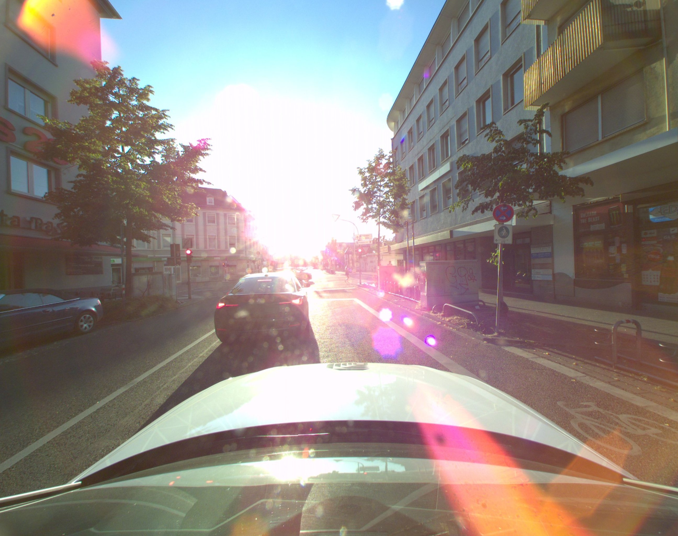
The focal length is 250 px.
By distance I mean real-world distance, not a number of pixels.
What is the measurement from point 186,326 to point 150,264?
3507 centimetres

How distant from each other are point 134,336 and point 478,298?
11.6 m

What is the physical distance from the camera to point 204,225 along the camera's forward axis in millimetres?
38421

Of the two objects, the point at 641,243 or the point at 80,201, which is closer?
the point at 641,243

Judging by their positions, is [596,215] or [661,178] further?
[596,215]

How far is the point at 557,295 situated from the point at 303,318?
9616 mm

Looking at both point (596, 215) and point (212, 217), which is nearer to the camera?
point (596, 215)

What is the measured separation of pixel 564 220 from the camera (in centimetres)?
897

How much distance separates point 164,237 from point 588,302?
43845 mm

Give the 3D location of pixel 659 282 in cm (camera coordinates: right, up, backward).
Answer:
(819, -40, -657)

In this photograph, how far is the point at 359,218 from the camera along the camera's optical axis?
1623cm

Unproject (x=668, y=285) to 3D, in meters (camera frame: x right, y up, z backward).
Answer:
(8.24, -0.48, -6.44)

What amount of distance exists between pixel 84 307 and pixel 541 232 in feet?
50.2

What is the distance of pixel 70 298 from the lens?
680 cm

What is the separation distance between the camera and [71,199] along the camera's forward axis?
932 centimetres

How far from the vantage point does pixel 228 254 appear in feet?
132

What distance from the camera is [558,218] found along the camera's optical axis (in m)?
9.17

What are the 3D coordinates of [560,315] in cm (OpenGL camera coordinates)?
(580, -130, -681)

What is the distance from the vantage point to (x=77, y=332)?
6.88 meters

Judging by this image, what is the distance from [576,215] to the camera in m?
8.57

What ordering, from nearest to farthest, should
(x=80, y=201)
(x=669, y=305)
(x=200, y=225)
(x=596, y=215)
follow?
(x=669, y=305) < (x=596, y=215) < (x=80, y=201) < (x=200, y=225)

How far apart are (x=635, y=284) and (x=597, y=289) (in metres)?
1.01

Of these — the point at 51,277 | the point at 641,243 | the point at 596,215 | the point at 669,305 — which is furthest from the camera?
the point at 51,277
